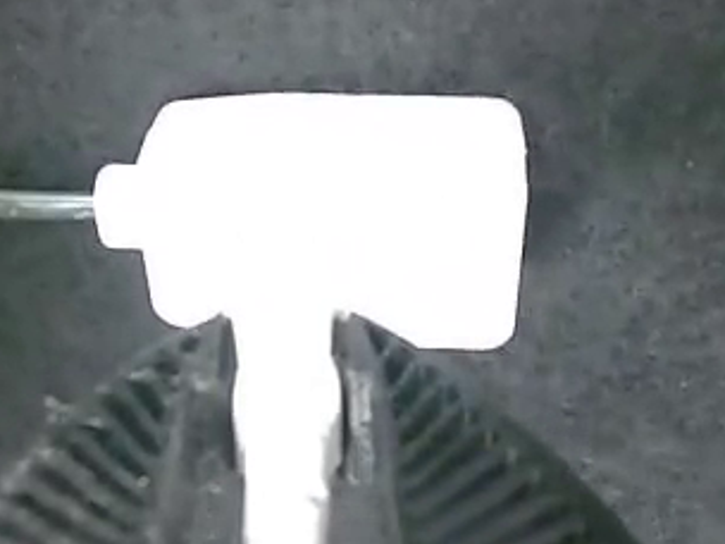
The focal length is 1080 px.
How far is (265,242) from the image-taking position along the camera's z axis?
0.445 feet

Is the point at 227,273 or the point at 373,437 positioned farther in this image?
the point at 227,273

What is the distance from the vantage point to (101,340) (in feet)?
0.546

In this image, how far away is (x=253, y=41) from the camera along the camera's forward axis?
136 millimetres

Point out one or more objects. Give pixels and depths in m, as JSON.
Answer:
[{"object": "white two-prong plug", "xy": [284, 476], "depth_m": 0.122}, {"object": "white outlet socket", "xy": [325, 218], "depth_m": 0.134}]

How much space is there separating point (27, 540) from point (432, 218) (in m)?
0.062

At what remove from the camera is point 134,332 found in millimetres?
165

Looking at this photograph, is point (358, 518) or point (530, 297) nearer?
point (530, 297)

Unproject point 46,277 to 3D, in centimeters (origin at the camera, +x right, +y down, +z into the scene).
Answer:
(-4.6, 0.1, 15.9)

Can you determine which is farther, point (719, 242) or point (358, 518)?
point (358, 518)

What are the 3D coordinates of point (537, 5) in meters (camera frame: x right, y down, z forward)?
(0.022, -0.033, 0.132)

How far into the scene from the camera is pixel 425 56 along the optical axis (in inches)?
5.36

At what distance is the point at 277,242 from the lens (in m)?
0.135

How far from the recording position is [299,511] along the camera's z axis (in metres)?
0.121

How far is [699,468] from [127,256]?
9.8 cm

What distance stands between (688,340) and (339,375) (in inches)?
2.46

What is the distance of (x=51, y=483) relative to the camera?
0.330ft

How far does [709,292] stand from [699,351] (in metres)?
0.011
